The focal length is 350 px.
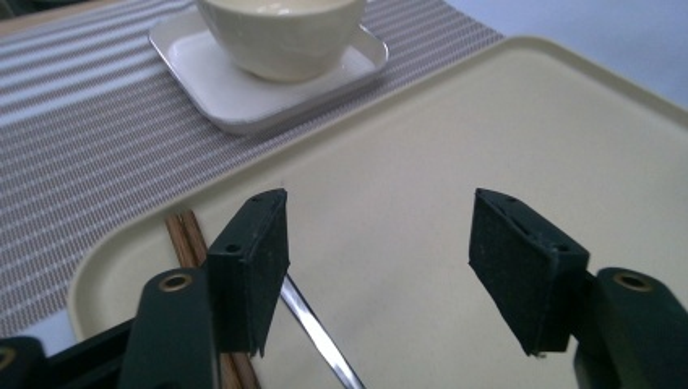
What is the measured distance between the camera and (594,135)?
0.813ft

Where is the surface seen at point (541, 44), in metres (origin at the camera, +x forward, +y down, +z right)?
(0.302, -0.130, 0.169)

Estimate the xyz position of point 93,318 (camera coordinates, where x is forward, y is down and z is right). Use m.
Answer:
(0.153, 0.054, -0.111)

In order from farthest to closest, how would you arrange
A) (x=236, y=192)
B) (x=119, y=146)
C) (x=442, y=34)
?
(x=442, y=34) > (x=119, y=146) > (x=236, y=192)

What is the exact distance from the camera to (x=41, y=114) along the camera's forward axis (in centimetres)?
23.7

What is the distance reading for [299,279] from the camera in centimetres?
17.3

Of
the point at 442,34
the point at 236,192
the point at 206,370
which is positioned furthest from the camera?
the point at 442,34

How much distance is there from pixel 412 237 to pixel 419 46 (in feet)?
0.645

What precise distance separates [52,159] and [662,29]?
53.4 cm

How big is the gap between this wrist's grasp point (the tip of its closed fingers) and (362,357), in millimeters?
75

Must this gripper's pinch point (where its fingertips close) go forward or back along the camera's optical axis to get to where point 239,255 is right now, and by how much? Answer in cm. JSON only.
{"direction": "back", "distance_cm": 4.6}

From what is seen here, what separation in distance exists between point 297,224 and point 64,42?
0.269 meters

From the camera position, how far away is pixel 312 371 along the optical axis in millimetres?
149

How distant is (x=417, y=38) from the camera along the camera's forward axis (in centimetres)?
31.8

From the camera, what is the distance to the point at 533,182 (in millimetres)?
219

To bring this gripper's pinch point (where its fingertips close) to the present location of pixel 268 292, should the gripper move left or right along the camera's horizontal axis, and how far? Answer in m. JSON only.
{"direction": "left", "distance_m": 0.027}

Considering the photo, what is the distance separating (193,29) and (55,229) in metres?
0.197

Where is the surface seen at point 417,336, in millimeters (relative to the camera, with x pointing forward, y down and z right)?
(160, 65, 33)

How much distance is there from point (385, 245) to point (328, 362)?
6.4 cm

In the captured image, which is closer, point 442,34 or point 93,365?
point 93,365

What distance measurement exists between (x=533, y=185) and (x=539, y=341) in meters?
0.169

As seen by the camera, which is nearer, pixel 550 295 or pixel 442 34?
pixel 550 295

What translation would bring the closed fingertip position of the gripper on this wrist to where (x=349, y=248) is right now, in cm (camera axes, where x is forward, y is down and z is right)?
(7.1, 2.1, -0.7)

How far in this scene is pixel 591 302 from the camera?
0.065m

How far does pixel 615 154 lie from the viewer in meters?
0.237

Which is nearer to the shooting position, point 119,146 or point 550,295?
point 550,295

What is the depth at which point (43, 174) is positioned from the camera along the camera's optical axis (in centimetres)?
20.7
